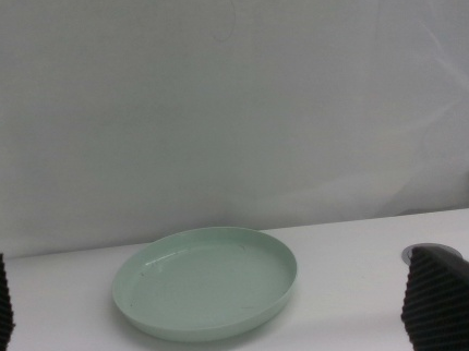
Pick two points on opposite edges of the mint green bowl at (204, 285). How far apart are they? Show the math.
Real size ≈ 18.2 cm
Opposite edges: (113, 297), (296, 271)
Apparent size = sqrt((296 - 113)^2 + (297 - 271)^2) = 185 px
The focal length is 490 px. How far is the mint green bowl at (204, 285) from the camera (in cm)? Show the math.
Distance from the camera = focal length * real size / apparent size = 490 * 18.2 / 185 = 48.2 cm
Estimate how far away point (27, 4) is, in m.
0.535
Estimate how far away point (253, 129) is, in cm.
59.4
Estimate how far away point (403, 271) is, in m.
0.491
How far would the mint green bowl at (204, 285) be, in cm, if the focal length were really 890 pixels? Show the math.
Distance from the camera = focal length * real size / apparent size = 890 * 18.2 / 185 = 87.6 cm
